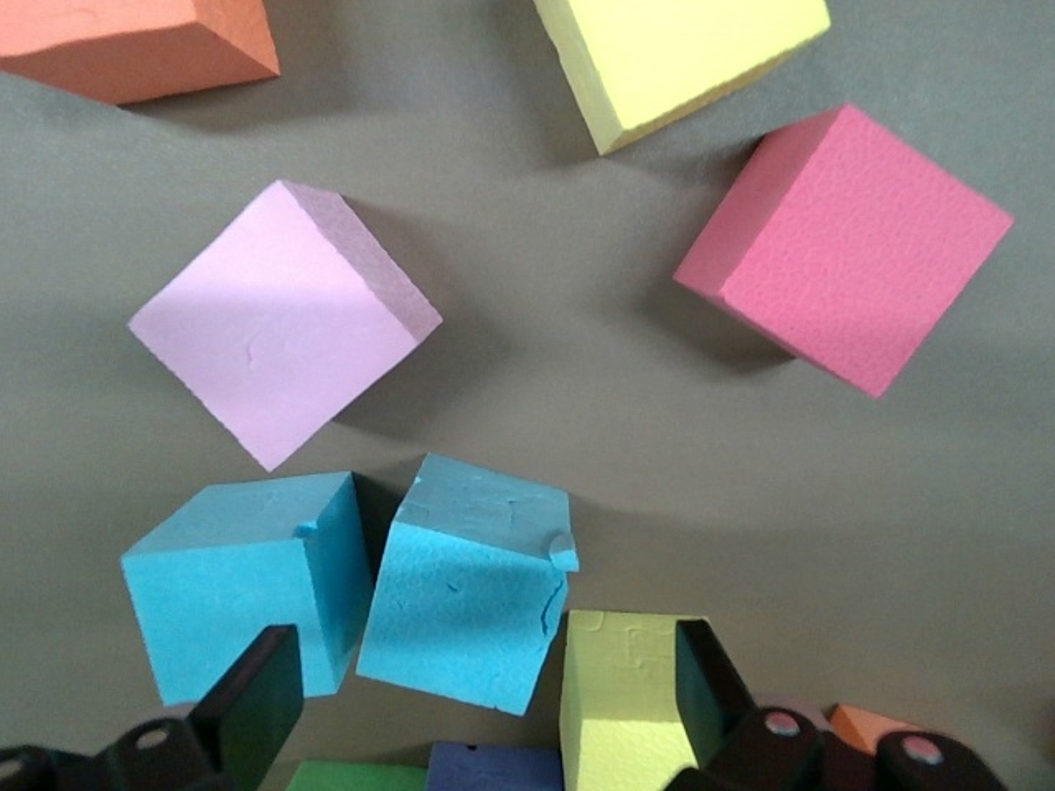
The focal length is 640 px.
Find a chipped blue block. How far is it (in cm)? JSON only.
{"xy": [478, 561], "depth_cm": 20.0}
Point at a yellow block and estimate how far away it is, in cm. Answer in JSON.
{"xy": [647, 61], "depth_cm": 16.4}
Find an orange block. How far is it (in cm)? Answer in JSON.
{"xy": [104, 50], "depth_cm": 17.2}
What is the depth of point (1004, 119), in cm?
22.2
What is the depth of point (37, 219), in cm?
23.5
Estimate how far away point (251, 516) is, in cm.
22.2
